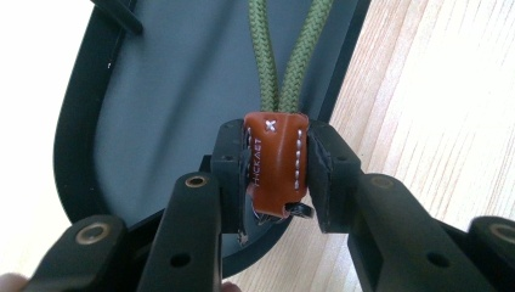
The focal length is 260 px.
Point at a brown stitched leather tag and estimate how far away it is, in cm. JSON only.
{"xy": [276, 130], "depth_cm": 9.5}
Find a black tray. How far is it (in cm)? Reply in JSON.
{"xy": [165, 82], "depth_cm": 18.5}
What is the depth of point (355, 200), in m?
0.074
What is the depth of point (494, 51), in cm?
18.4
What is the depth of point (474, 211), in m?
0.187
